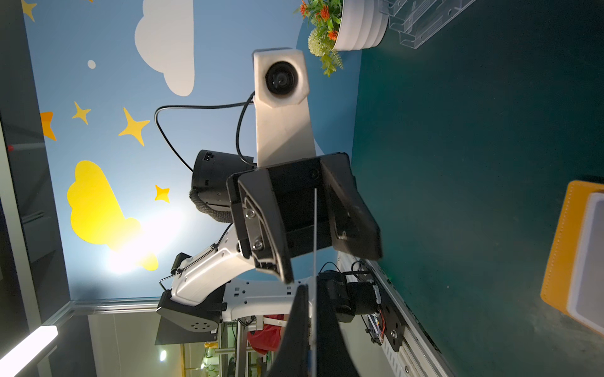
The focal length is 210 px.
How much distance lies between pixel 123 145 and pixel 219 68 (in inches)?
14.94

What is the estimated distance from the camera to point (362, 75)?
0.643 m

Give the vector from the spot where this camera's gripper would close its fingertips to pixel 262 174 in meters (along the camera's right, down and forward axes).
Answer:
(-0.028, -0.049, 0.052)

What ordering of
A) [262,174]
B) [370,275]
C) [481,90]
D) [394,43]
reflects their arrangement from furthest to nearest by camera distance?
[370,275] → [394,43] → [481,90] → [262,174]

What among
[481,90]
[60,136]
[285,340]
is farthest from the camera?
[60,136]

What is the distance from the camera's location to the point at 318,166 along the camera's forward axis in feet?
0.534

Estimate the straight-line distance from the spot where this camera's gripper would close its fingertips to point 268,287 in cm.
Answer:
38.7

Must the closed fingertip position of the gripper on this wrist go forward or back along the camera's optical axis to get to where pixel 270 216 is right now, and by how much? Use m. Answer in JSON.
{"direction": "forward", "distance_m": 0.029}

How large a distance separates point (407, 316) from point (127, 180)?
85.4 centimetres

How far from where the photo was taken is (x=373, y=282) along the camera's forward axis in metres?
0.506

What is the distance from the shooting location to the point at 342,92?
2.297 feet

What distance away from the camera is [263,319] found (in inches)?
16.51

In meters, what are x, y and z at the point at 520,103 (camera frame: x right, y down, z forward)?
(0.228, -0.068, 0.223)

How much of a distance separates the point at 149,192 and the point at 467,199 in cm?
84.6

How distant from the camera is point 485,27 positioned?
0.865ft

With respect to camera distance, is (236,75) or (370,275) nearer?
(370,275)

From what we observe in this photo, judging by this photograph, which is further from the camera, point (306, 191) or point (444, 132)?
point (444, 132)

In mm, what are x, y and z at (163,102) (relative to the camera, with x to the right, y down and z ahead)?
(-437, -203, 657)

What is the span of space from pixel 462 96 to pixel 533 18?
9.3 cm

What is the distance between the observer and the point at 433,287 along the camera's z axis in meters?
0.334

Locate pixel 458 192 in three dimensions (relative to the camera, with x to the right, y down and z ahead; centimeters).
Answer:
(21.5, 2.6, 29.4)

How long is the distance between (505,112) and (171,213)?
0.863 m

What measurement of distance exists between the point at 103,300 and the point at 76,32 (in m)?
0.818

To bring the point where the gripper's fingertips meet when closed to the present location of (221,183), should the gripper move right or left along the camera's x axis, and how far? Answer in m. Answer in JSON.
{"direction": "left", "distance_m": 0.087}

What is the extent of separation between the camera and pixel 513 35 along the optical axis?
231 mm

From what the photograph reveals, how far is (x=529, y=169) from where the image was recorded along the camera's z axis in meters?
0.213
